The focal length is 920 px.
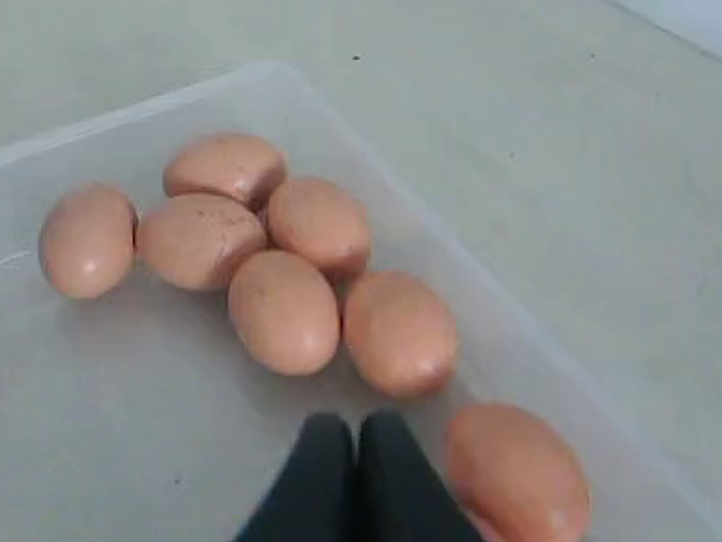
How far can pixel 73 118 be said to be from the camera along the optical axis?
1.717ft

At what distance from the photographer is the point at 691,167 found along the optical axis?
0.486 m

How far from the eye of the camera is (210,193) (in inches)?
16.71

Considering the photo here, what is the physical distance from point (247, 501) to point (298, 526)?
0.928ft

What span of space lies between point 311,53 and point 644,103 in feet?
0.658

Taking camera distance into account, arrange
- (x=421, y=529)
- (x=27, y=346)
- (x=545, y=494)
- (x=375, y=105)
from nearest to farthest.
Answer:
(x=421, y=529) → (x=545, y=494) → (x=27, y=346) → (x=375, y=105)

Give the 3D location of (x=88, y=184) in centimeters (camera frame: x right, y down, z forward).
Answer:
(-12.5, -4.0, 42.5)

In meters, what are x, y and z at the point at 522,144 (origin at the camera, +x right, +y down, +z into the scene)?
(0.089, -0.069, 0.503)

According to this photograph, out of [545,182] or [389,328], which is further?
[545,182]

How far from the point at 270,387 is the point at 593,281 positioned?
0.160 m

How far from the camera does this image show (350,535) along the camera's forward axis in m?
0.098

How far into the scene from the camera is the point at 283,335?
36.1 centimetres

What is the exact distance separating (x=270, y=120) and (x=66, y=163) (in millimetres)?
99

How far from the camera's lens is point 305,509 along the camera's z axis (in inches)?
3.61

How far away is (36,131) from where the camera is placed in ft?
1.694

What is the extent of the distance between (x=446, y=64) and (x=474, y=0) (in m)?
0.074

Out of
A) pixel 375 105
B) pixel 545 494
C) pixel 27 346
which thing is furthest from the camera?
pixel 375 105

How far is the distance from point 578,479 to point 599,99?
0.269m

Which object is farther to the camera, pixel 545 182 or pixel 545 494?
pixel 545 182

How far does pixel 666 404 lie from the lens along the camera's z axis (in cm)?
38.9

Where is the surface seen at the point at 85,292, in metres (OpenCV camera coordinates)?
(-0.118, 0.009, 0.398)

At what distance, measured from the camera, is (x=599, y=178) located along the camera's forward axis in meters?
0.483

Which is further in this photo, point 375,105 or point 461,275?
point 375,105
